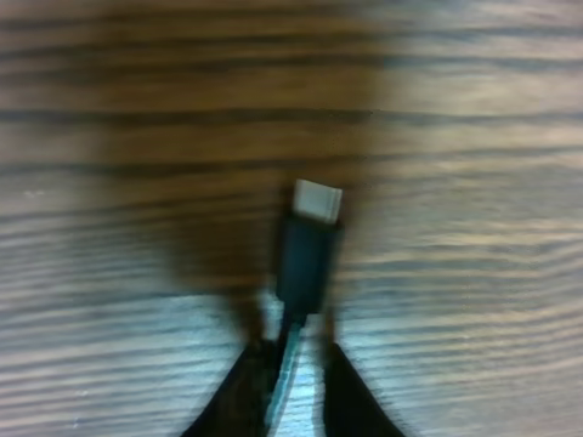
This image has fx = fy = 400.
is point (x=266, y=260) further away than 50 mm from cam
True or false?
true
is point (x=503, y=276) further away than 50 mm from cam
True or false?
true
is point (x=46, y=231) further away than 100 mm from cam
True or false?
false
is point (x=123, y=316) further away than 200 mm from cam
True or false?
false
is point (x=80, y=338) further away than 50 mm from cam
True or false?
true
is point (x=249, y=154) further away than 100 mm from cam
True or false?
false
